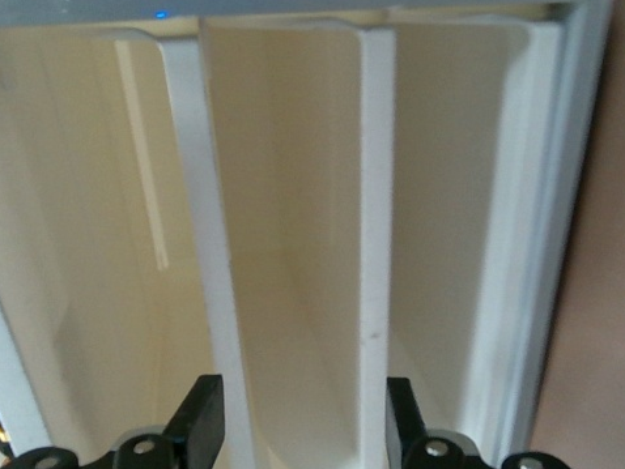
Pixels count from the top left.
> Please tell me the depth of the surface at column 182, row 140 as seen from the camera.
~16.5 cm
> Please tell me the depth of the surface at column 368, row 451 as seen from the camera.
~26.3 cm
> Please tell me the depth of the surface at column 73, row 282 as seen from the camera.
~21.8 cm
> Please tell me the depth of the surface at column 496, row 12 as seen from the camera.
~18.1 cm
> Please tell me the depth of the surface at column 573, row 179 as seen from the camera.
~20.8 cm
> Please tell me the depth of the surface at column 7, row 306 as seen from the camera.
~15.5 cm
